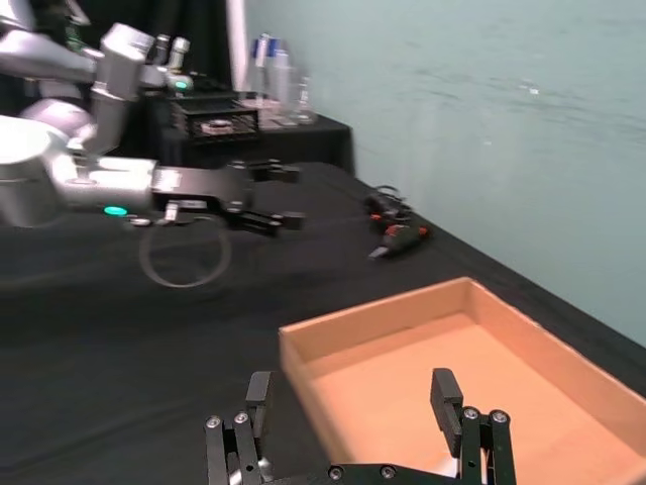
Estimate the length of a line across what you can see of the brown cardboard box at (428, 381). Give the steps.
Physical size ~ 24.1 cm
Endpoints: (291, 381), (617, 381)
Size in pixels = 617 - 291 = 326 px
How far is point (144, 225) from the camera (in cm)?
44.2
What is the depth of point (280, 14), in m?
1.786
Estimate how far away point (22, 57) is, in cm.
99.9
